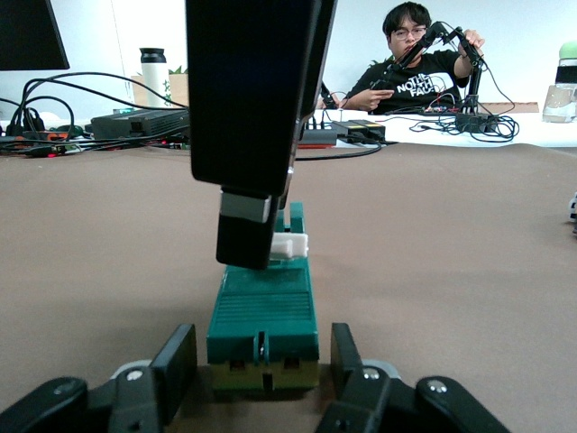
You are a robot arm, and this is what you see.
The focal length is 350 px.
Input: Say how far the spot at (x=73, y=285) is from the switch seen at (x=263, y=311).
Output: 14.7 cm
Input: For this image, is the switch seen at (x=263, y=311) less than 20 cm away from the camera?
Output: yep
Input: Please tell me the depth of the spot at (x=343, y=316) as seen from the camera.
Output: 18.7 cm
